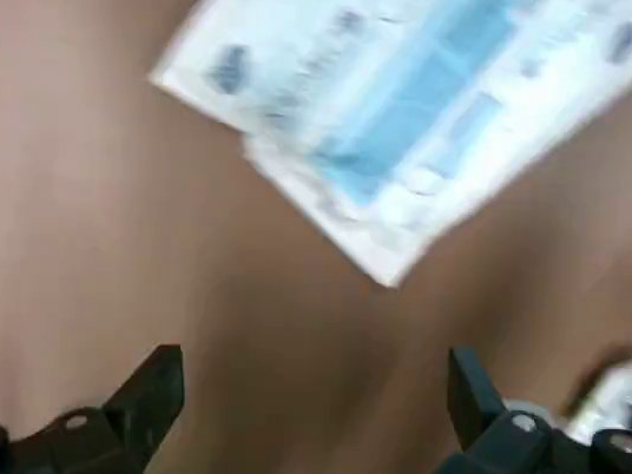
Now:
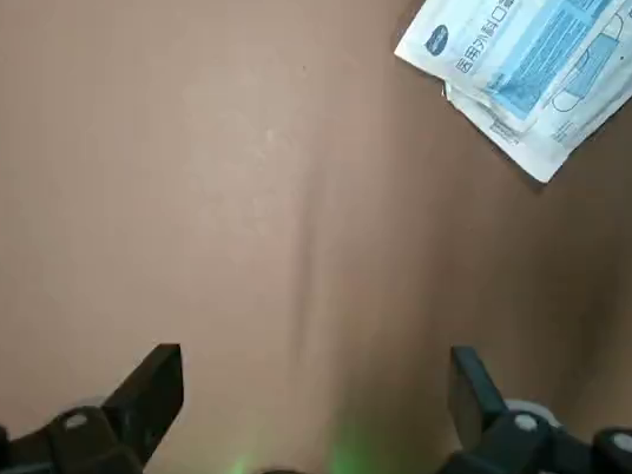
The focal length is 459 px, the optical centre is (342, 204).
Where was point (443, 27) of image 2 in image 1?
[242, 50]
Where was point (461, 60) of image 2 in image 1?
[272, 109]
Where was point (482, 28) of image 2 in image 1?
[307, 64]
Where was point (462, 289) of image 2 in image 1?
[276, 402]
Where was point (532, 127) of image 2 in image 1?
[375, 215]
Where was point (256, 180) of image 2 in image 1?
out of view
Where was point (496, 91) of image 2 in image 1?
[327, 161]
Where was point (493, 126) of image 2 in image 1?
[320, 206]
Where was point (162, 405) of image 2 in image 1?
on the gripper
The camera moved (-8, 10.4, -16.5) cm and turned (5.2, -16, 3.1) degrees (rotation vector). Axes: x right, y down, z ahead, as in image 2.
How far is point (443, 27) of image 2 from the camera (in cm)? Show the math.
Same point in image 1: (242, 50)
Lens distortion: small
Without the rotation = (242, 50) rotated by (-5.2, 16, -3.1) degrees = (366, 100)
Parallax in x = 366 − 443 = -77 px
Pixels from centre = 366 − 342 = 24 px
Depth = (focal length × move right − pixels from centre × move ahead) ÷ parallax = (459 × (-8) − 24 × (-16.5)) ÷ (-77) = (-3672 − (-396)) ÷ (-77) = -3276 ÷ (-77) = 42.5 cm
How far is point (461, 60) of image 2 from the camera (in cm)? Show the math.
Same point in image 1: (272, 109)
Lens distortion: small
Without the rotation = (272, 109) rotated by (-5.2, 16, -3.1) degrees = (397, 153)
Parallax in y = 153 − 60 = 93 px
Pixels from centre = 153 − 204 = -51 px
Depth = (focal length × move down − pixels from centre × move ahead) ÷ parallax = (459 × 10.4 − (-51) × (-16.5)) ÷ 93 = (4773.6 − 841.5) ÷ 93 = 3932.1 ÷ 93 = 42.3 cm
